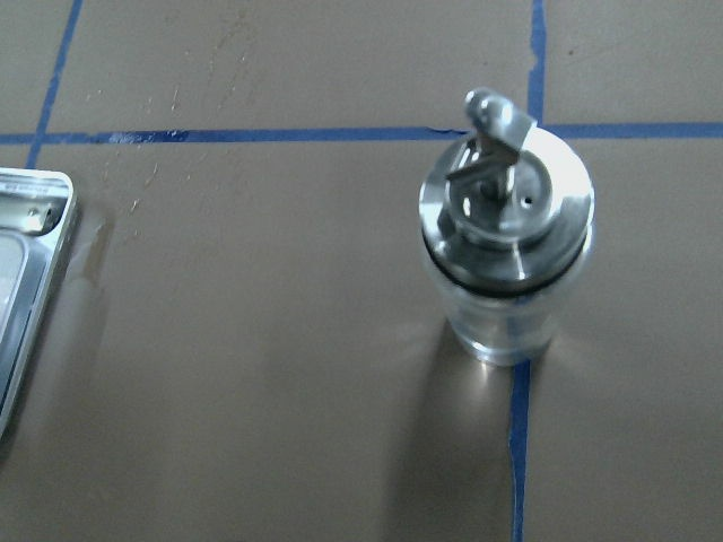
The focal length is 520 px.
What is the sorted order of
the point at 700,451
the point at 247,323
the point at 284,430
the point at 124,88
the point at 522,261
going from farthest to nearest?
the point at 124,88
the point at 247,323
the point at 284,430
the point at 700,451
the point at 522,261

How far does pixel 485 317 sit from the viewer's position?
18.8cm

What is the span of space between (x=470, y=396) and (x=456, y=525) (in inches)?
2.73

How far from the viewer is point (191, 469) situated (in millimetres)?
329

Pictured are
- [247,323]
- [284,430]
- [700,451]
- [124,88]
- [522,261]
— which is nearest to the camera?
[522,261]

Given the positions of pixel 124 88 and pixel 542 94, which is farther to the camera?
pixel 124 88

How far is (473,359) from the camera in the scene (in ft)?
1.01

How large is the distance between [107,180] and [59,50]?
5.93 inches

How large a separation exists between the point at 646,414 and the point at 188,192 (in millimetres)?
329

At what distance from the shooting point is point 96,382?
0.36 m

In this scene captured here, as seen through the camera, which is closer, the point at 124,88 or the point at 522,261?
the point at 522,261

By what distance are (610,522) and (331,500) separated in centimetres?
15.1

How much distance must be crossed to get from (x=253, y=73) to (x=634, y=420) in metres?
0.35

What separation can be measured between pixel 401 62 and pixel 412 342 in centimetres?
20.0

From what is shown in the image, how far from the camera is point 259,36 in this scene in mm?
409

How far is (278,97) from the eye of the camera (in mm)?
390

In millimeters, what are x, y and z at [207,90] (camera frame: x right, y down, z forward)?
(-121, -139, 407)

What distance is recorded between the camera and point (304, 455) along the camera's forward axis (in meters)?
0.32

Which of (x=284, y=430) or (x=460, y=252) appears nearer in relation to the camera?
(x=460, y=252)

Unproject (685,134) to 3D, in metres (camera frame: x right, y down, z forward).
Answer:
(0.194, -0.081, 0.314)

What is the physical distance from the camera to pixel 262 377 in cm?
33.4

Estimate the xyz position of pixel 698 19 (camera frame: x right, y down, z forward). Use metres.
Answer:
(0.215, -0.160, 0.332)

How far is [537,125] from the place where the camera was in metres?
0.34
